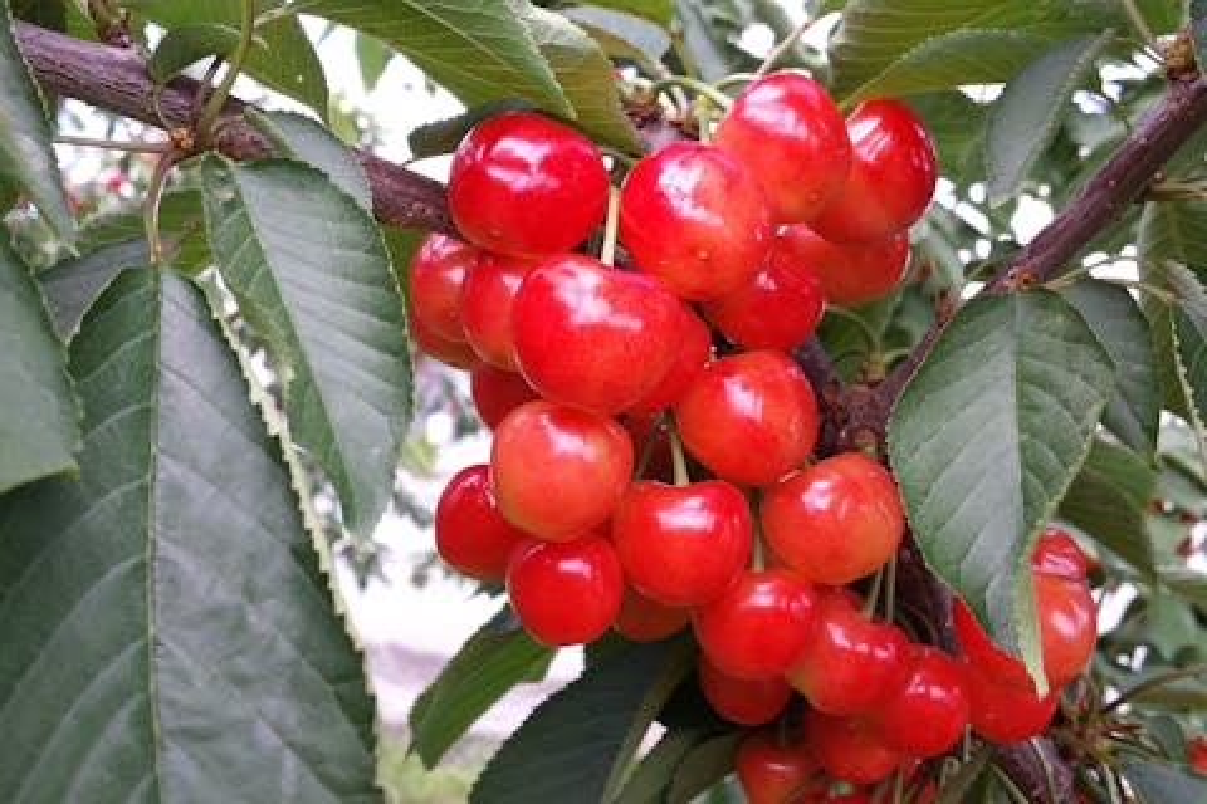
[request] Can you tell whether the red cherry at (594, 332) is broader than 1cm?
[reply] yes
[request] What's the camera's distance to the red cherry at (594, 332)?
[reply] 30cm
[request] distance from camera to the green leaf at (999, 448)?
[reply] 31cm
